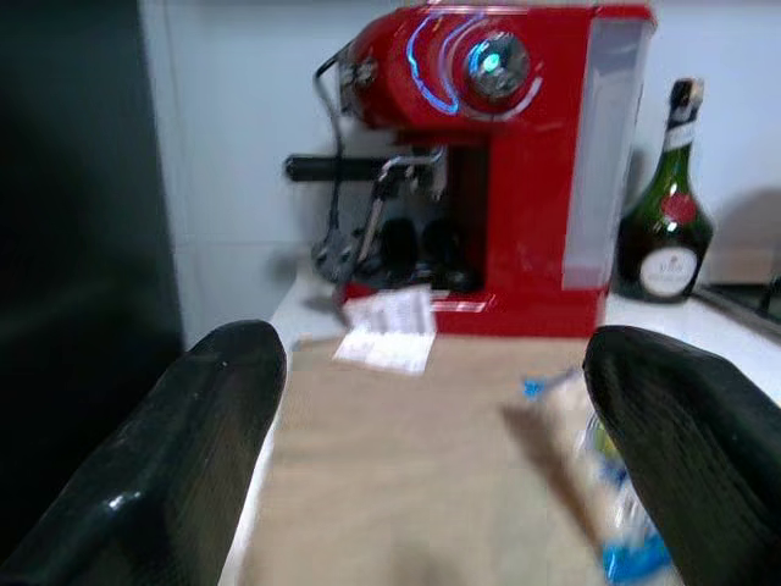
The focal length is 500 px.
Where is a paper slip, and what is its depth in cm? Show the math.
Location: (392, 336)
Endpoints: (346, 317), (435, 333)
Size in the image = √((435 - 346)² + (333 - 317)²) = 90 px
Real size ≈ 8.2 cm
Depth = focal length × real size / size in the image = 500 × 8.2 / 90 = 45.6 cm
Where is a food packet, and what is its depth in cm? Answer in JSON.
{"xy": [636, 558], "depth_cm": 20.8}
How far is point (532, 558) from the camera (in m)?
0.214
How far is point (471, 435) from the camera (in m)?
0.301
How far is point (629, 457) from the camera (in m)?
0.086
